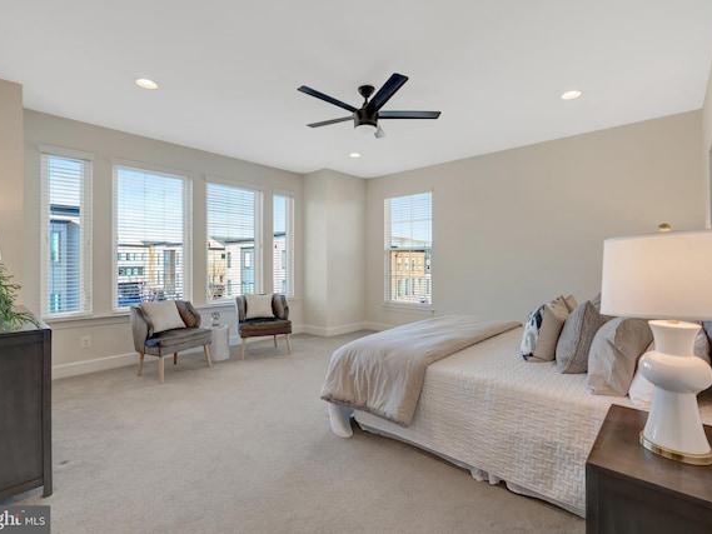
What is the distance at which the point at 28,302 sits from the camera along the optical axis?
3.63 m

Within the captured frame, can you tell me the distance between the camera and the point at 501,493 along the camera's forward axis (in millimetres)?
1906

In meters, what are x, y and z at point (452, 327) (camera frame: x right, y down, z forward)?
(0.84, 0.52, 3.14)

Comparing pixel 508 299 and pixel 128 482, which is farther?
pixel 508 299

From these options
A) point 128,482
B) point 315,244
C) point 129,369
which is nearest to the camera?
point 128,482

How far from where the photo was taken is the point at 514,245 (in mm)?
4744

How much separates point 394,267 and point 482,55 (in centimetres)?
394

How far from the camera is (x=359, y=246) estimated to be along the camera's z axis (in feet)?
21.3

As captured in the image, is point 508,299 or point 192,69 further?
point 508,299

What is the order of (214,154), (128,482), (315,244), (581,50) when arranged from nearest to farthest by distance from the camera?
(128,482)
(581,50)
(214,154)
(315,244)

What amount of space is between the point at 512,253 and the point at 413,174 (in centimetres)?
207

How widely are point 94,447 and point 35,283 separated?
2.22 metres

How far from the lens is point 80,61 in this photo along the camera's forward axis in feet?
9.17

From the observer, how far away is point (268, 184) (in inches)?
226

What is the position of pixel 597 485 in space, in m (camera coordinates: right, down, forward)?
(0.72, 0.65, 1.06)

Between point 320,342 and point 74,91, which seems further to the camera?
point 320,342

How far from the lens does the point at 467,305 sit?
5225 millimetres

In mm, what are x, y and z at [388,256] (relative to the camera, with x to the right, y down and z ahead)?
(575, -176, 6297)

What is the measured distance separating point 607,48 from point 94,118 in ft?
15.6

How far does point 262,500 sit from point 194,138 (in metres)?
4.08

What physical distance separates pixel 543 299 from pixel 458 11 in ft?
11.5

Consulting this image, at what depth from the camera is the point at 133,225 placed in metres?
4.42

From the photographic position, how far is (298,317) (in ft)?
20.4
